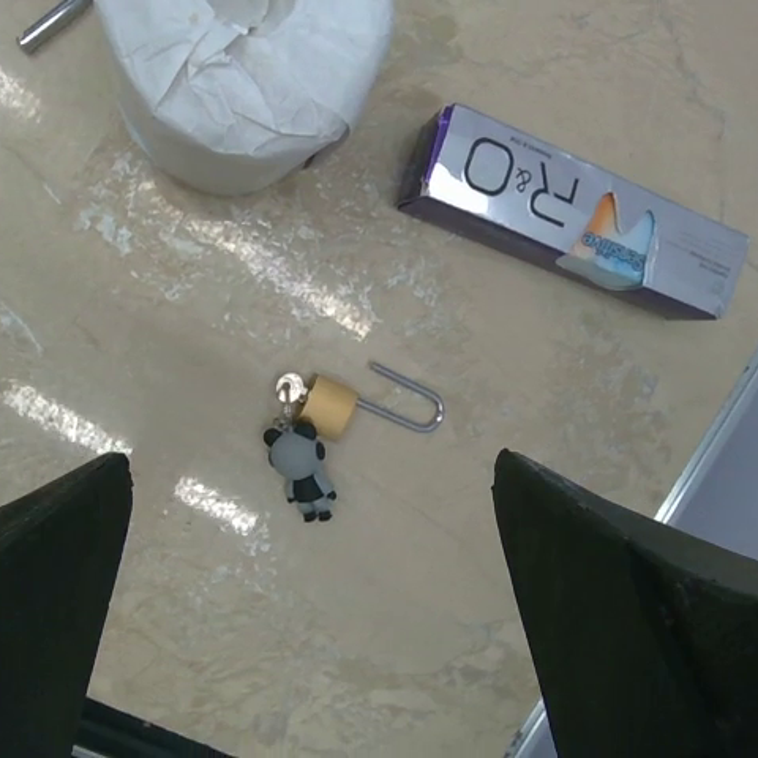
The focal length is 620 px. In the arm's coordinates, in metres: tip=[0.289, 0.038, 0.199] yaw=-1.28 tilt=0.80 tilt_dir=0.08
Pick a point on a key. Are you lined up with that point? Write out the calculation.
Key: pixel (289, 386)
Spot straight below the gripper: (238, 388)
Error right in the image ≈ 0.027 m
Error up in the image ≈ 0.000 m
Image right, in the arm's axes = (cos(yaw), sin(yaw)) = (cos(-1.28), sin(-1.28)) = (0.287, -0.958)
Image up, in the arm's axes = (-sin(yaw), cos(yaw)) = (0.958, 0.287)
Move = error right * image right + error up * image up = 0.027 * (0.287, -0.958) + 0.000 * (0.958, 0.287) = (0.008, -0.026) m
New position = tip + move = (0.289, 0.038) + (0.008, -0.026) = (0.297, 0.012) m
Length of the move = sqrt(0.008^2 + (-0.026)^2) = 0.027 m
Lined up (within 0.02 m)? 0.027 >= 0.02, so no
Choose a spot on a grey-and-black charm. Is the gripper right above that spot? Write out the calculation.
Grey-and-black charm: pixel (305, 469)
Spot straight below the gripper: (238, 388)
Error right in the image ≈ 0.033 m
Error up in the image ≈ -0.041 m
Image right, in the arm's axes = (cos(yaw), sin(yaw)) = (cos(-1.28), sin(-1.28)) = (0.287, -0.958)
Image up, in the arm's axes = (-sin(yaw), cos(yaw)) = (0.958, 0.287)
Move = error right * image right + error up * image up = 0.033 * (0.287, -0.958) + (-0.041) * (0.958, 0.287) = (-0.030, -0.043) m
New position = tip + move = (0.289, 0.038) + (-0.030, -0.043) = (0.259, -0.005) m
Length of the move = sqrt((-0.030)^2 + (-0.043)^2) = 0.052 m
Lined up (within 0.02 m)? 0.052 >= 0.02, so no
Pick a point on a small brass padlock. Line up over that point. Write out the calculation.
Small brass padlock: pixel (337, 408)
Spot straight below the gripper: (238, 388)
Error right in the image ≈ 0.050 m
Error up in the image ≈ -0.010 m
Image right, in the arm's axes = (cos(yaw), sin(yaw)) = (cos(-1.28), sin(-1.28)) = (0.287, -0.958)
Image up, in the arm's axes = (-sin(yaw), cos(yaw)) = (0.958, 0.287)
Move = error right * image right + error up * image up = 0.050 * (0.287, -0.958) + (-0.010) * (0.958, 0.287) = (0.005, -0.051) m
New position = tip + move = (0.289, 0.038) + (0.005, -0.051) = (0.294, -0.013) m
Length of the move = sqrt(0.005^2 + (-0.051)^2) = 0.051 m
Lined up before the move (within 0.02 m)? 0.051 >= 0.02, so no
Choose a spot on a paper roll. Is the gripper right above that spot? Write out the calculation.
Paper roll: pixel (240, 79)
Spot straight below the gripper: (238, 388)
Error right in the image ≈ -0.010 m
Error up in the image ≈ 0.113 m
Image right, in the arm's axes = (cos(yaw), sin(yaw)) = (cos(-1.28), sin(-1.28)) = (0.287, -0.958)
Image up, in the arm's axes = (-sin(yaw), cos(yaw)) = (0.958, 0.287)
Move = error right * image right + error up * image up = -0.010 * (0.287, -0.958) + 0.113 * (0.958, 0.287) = (0.105, 0.042) m
New position = tip + move = (0.289, 0.038) + (0.105, 0.042) = (0.394, 0.080) m
Length of the move = sqrt(0.105^2 + 0.042^2) = 0.113 m
Lined up (within 0.02 m)? 0.113 >= 0.02, so no
